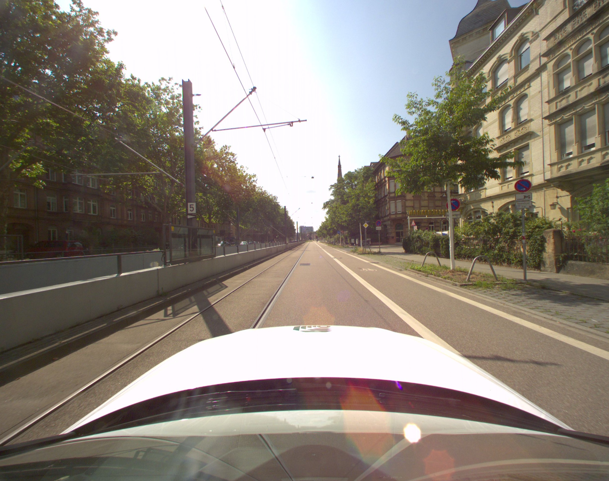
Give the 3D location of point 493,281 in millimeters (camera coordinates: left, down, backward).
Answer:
(-5659, 1269, -6995)

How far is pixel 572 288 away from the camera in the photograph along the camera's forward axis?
5.92 m

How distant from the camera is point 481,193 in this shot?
63.6ft

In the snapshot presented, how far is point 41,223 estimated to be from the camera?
88.3 feet

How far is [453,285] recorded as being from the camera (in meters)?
7.17

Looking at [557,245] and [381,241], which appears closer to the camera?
[557,245]

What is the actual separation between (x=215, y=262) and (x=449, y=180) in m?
9.77

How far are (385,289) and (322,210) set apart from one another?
1846 inches

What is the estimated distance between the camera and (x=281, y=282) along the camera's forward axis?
27.1 feet

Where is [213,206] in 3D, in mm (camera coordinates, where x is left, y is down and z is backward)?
(18530, -6347, -44392)

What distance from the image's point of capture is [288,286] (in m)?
7.40

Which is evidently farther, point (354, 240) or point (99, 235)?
point (354, 240)

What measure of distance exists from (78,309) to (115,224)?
43178 millimetres

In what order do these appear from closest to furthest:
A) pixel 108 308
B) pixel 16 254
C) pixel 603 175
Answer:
pixel 108 308
pixel 16 254
pixel 603 175

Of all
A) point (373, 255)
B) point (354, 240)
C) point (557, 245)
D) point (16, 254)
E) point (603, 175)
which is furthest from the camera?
point (354, 240)

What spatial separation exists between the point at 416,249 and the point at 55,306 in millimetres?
19927

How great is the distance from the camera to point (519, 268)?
377 inches

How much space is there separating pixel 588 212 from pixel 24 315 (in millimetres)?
17638

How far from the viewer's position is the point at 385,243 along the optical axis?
145 ft

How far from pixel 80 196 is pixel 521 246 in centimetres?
4487

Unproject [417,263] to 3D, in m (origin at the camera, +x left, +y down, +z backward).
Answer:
(-6.19, 1.37, -13.02)

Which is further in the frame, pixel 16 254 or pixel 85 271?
pixel 85 271

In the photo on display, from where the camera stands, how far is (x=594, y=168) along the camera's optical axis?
1084 cm
